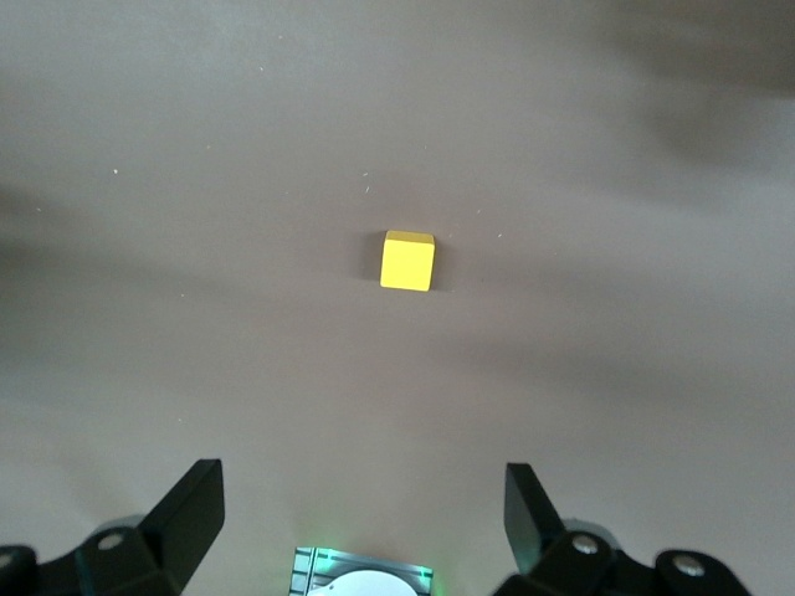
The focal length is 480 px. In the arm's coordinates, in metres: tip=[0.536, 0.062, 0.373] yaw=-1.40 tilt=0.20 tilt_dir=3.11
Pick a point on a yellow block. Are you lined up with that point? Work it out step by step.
Yellow block: at (406, 267)
Where the gripper would land: (399, 258)
Offset right in the image ≈ 0.007 m
Offset up in the image ≈ -0.009 m
Image right, in the arm's axes = (cos(yaw), sin(yaw)) = (cos(-1.40), sin(-1.40)) = (0.170, -0.985)
Image up, in the arm's axes = (-sin(yaw), cos(yaw)) = (0.985, 0.170)
Move = offset right × image right + offset up × image up = 0.007 × (0.170, -0.985) + (-0.009) × (0.985, 0.170) = (-0.008, -0.008) m
Goal = tip + move = (0.536, 0.062) + (-0.008, -0.008) = (0.528, 0.054) m
Length of the move = √((-0.008)² + (-0.008)²) = 0.011 m
Lined up (within 0.02 m)? 0.011 < 0.02, so yes
